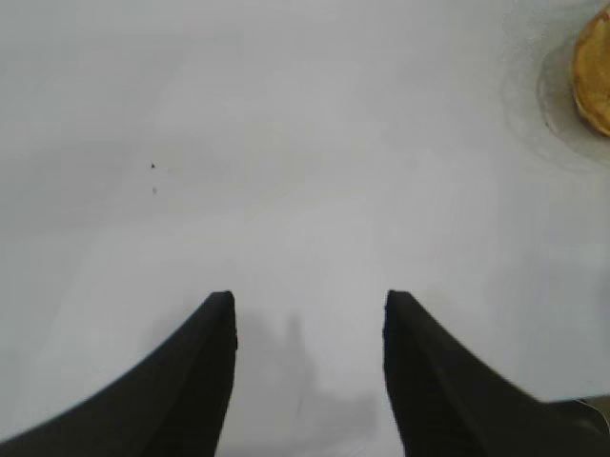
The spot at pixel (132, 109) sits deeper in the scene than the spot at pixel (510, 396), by 11.0 inches.
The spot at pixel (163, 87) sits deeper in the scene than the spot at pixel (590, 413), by 2.0 inches.
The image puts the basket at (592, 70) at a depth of 12.9 inches.
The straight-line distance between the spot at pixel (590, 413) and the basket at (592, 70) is 8.7 inches.
